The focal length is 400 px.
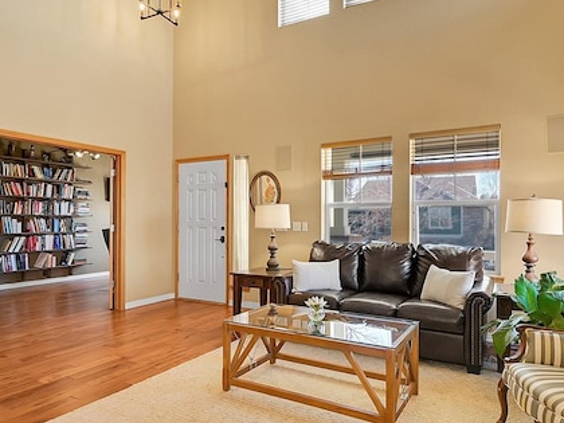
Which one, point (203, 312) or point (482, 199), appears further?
point (203, 312)

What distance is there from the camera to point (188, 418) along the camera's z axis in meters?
2.35

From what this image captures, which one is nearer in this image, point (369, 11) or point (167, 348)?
point (167, 348)

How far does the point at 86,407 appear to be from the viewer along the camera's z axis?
8.29 ft

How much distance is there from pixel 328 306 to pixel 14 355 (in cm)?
277

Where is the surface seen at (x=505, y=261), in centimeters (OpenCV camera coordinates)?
(222, 49, 385)

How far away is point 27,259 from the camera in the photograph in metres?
7.28

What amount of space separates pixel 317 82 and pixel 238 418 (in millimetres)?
3865

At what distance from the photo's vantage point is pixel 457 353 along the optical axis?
3.00 meters

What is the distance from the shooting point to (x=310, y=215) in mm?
4937

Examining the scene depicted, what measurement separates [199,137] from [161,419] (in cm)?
420

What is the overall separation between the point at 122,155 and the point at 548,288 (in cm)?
495

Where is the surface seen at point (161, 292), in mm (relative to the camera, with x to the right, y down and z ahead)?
(-1724, 1173, 5886)

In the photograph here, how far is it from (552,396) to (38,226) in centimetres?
792

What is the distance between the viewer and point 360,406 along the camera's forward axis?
2423mm

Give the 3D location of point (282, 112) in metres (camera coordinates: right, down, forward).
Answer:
(0.02, -1.26, 5.16)

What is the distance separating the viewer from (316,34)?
498 cm

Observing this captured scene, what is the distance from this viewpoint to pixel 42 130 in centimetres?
462

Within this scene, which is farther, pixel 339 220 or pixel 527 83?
pixel 339 220

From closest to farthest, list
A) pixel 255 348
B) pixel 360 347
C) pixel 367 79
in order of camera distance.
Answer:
pixel 360 347 → pixel 255 348 → pixel 367 79

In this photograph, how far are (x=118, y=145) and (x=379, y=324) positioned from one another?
13.7ft

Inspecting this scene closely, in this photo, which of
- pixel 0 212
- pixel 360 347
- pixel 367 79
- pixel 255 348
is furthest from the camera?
pixel 0 212

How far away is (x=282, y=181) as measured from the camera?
16.9 feet
